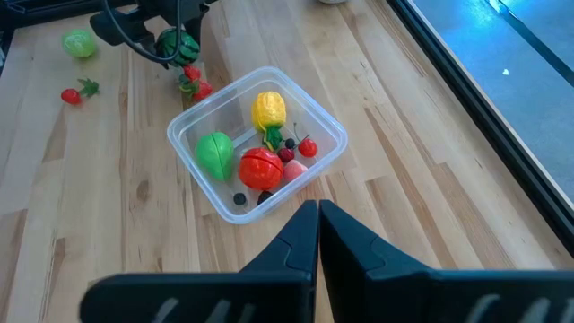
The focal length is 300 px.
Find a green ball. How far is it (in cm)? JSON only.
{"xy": [78, 44], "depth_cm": 49.0}
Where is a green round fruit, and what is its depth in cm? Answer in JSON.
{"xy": [213, 146], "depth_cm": 37.0}
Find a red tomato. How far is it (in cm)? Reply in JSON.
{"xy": [260, 162], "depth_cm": 35.0}
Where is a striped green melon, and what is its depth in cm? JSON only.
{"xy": [186, 57], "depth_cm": 43.9}
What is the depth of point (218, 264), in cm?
34.3
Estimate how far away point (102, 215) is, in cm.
37.7
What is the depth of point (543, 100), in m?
1.39
